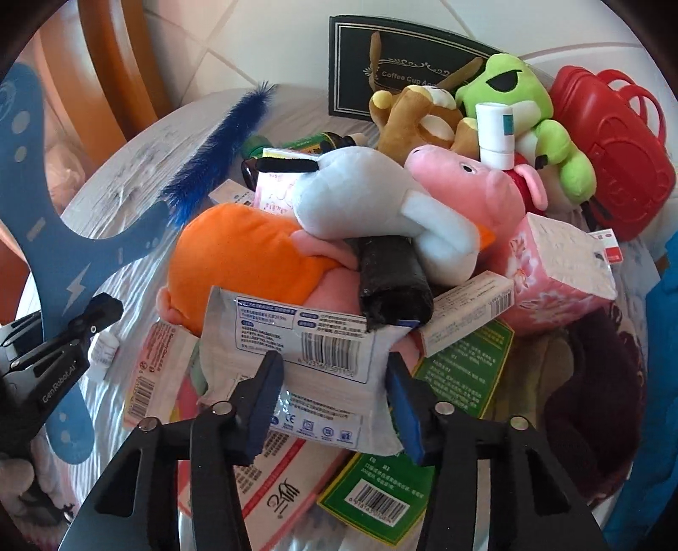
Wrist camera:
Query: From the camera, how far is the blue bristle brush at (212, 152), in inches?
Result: I'd say 10.5 in.
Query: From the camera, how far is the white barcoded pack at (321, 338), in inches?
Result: I'd say 4.4 in.
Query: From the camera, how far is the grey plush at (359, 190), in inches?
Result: I'd say 4.9 in.
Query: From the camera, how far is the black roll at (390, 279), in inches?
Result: I'd say 4.6 in.
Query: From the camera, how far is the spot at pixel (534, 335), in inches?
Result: I'd say 6.2 in.
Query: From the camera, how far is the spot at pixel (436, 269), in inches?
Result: I'd say 5.7 in.
